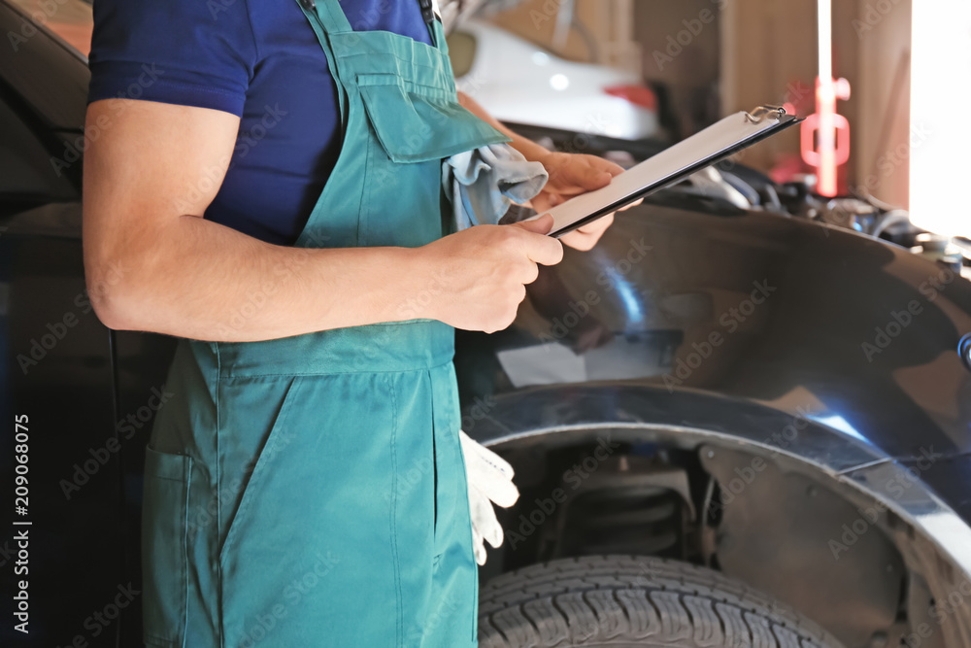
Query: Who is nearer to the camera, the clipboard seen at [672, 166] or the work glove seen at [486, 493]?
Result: The clipboard is the nearer one.
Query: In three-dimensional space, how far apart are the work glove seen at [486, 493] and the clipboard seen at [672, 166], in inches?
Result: About 13.9 inches apart.
